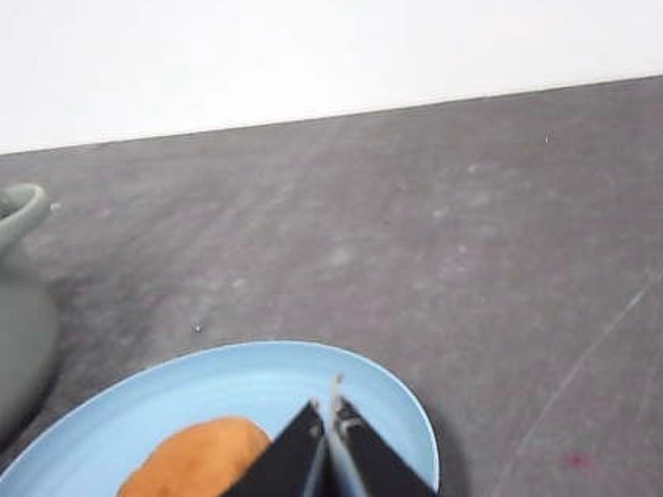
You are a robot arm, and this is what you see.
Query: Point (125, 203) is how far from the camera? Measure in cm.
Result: around 69.1 cm
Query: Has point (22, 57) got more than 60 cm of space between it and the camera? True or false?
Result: true
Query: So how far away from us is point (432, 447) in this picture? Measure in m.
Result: around 0.284 m
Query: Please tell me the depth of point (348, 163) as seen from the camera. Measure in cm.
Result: around 66.4 cm
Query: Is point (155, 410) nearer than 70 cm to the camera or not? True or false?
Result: true
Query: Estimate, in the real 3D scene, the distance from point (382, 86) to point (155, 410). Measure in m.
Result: around 0.513 m
